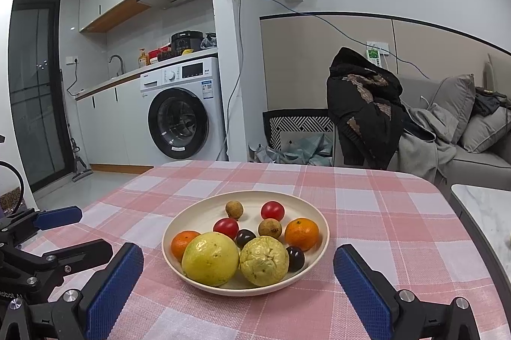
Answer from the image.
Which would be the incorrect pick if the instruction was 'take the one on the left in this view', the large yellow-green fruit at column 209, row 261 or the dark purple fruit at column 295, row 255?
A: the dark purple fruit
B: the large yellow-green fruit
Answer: A: the dark purple fruit
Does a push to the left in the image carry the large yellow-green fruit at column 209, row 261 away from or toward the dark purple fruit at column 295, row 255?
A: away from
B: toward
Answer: A: away from
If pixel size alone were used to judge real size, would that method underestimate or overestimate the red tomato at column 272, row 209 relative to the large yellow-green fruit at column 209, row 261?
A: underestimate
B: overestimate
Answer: A: underestimate
